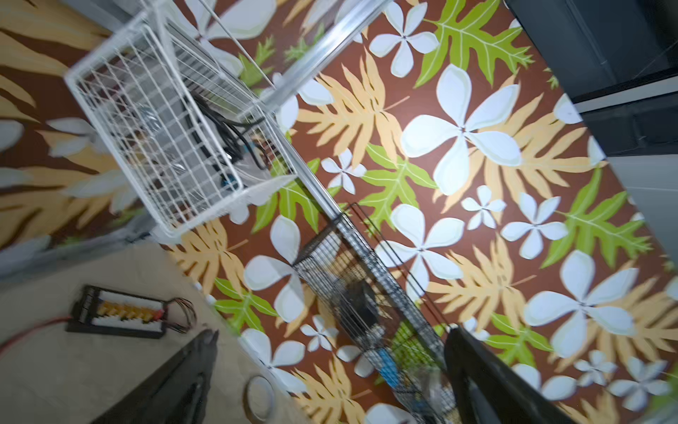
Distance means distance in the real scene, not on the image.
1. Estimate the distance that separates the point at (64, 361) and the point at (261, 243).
13.8 inches
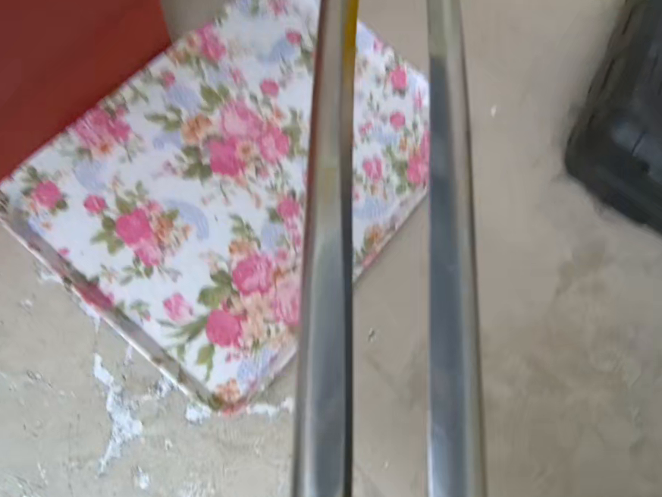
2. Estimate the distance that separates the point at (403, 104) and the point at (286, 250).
6.3 inches
